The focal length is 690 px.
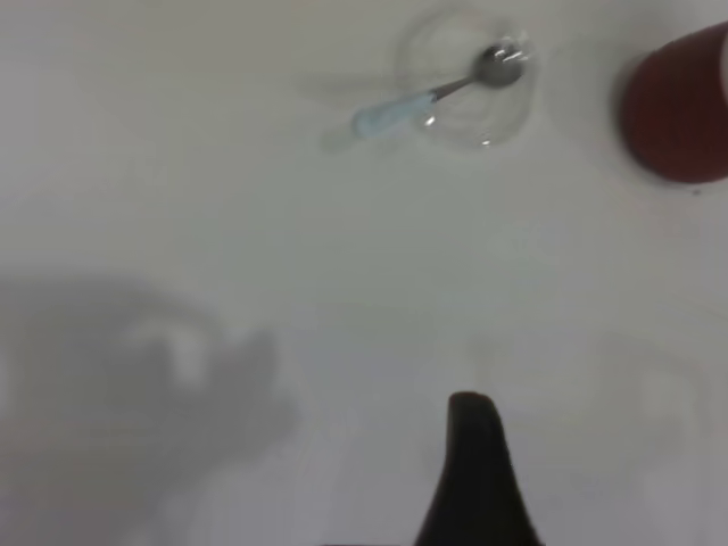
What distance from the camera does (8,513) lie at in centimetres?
33.2

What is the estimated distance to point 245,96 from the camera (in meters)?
0.383

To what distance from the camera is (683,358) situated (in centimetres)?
47.0

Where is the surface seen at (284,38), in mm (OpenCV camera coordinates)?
(-49, -137, 393)

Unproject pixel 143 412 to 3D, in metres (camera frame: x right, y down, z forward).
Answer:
(-0.115, 0.066, 0.354)

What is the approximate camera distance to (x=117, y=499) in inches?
13.72

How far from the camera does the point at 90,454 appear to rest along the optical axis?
13.59 inches

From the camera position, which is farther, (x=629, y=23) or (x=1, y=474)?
(x=629, y=23)

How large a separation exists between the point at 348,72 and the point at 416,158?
63mm

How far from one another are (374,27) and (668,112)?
0.183 m

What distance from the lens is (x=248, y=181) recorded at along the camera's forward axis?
0.380m

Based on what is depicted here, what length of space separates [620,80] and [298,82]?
220mm

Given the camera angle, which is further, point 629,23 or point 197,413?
point 629,23

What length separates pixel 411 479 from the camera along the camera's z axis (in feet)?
1.315

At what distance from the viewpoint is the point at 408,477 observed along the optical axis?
1.314 feet

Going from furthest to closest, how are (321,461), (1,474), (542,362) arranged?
(542,362), (321,461), (1,474)

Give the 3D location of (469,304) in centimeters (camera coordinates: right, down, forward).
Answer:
(5.9, 1.4, 41.9)

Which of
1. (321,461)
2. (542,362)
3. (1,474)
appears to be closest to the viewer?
(1,474)

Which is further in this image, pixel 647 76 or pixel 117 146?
pixel 647 76

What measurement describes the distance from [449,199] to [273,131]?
0.367 feet

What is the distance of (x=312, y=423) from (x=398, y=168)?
0.509 ft

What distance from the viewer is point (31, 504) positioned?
33.6cm
